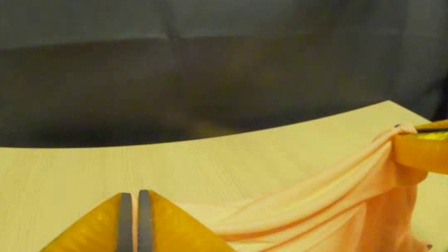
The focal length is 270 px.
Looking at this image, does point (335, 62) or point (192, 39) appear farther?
point (335, 62)

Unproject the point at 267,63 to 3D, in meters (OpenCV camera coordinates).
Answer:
(0.088, -0.128, 0.495)

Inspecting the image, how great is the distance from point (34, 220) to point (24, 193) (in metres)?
0.057

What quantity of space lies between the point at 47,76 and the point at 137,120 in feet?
0.599

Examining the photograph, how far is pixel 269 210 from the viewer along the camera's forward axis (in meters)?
0.320

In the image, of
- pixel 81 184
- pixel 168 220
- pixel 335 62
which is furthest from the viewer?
pixel 335 62

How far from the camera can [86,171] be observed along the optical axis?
349mm

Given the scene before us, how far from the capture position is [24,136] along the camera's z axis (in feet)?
1.277

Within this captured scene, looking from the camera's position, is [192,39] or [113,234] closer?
[113,234]

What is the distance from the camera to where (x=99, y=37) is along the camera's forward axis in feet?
1.190

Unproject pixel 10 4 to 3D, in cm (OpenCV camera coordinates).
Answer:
(-32.9, -21.1, 27.6)

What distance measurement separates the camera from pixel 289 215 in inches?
12.25

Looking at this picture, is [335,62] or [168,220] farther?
[335,62]

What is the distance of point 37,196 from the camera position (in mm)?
282

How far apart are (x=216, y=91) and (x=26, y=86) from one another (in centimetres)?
34.0

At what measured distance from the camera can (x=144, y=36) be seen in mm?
389

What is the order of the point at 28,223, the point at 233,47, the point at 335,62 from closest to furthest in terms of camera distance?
the point at 28,223, the point at 233,47, the point at 335,62

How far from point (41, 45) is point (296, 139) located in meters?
0.484

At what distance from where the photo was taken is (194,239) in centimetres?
10.9

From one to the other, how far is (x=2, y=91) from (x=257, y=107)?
0.480 m

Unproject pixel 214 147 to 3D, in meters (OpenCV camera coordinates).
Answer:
(-0.014, 0.041, 0.450)

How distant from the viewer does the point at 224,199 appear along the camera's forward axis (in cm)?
34.9

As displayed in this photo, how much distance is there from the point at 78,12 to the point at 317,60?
47.8 cm
